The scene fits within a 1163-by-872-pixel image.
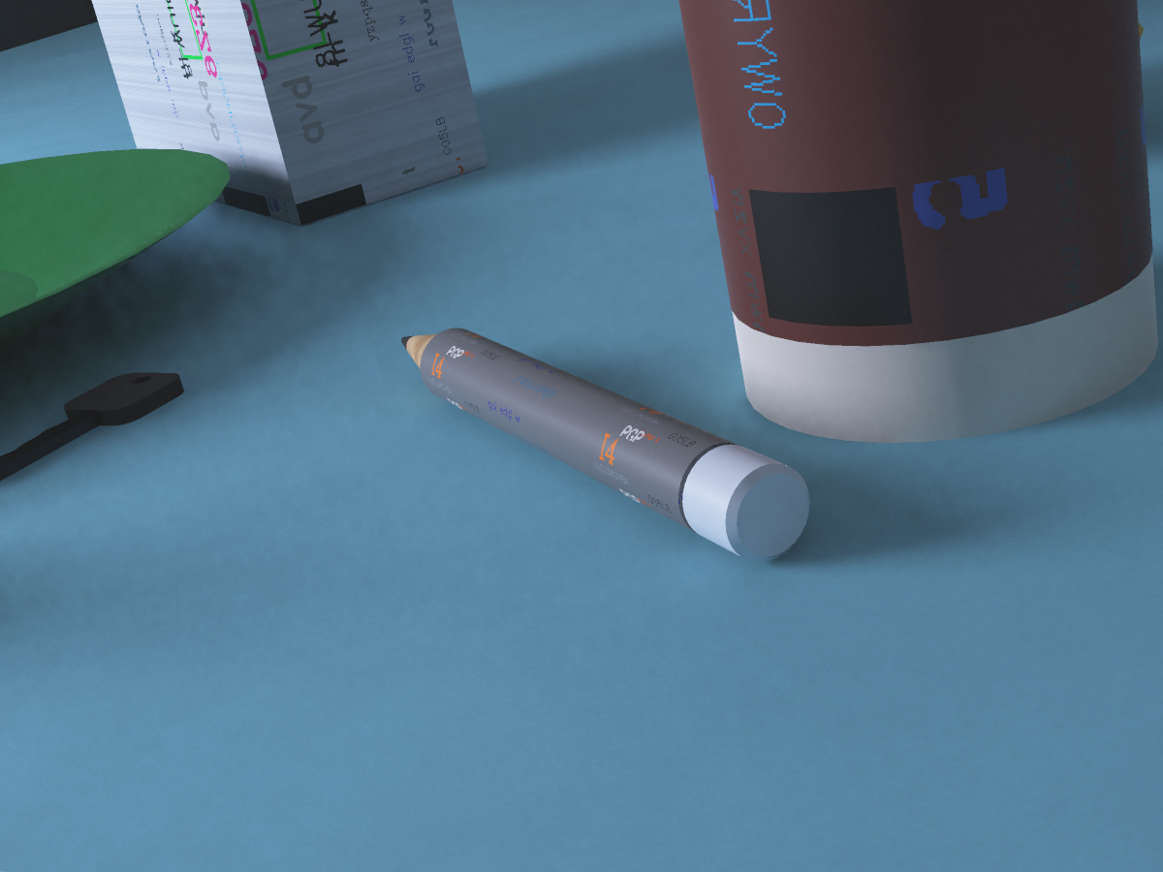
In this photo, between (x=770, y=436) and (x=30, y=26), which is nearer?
(x=770, y=436)

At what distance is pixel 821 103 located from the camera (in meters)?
0.208

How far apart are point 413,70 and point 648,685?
11.86 inches

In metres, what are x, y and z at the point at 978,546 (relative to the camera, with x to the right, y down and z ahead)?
(0.049, 0.014, 0.192)

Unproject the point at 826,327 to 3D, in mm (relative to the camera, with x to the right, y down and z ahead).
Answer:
(35, -16, 223)

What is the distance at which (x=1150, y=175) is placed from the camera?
1.055 ft

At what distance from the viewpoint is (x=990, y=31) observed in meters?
0.201

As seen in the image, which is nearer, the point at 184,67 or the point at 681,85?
the point at 184,67

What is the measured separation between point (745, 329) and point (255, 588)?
0.083 metres

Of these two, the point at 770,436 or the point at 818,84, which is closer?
the point at 818,84

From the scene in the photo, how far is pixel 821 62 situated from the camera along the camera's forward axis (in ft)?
0.676

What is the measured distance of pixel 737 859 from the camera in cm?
14.6

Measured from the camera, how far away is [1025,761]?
15.1 cm

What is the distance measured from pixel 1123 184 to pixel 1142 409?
31 mm

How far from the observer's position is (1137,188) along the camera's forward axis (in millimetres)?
222

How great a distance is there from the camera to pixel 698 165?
0.411m

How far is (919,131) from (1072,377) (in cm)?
4.3
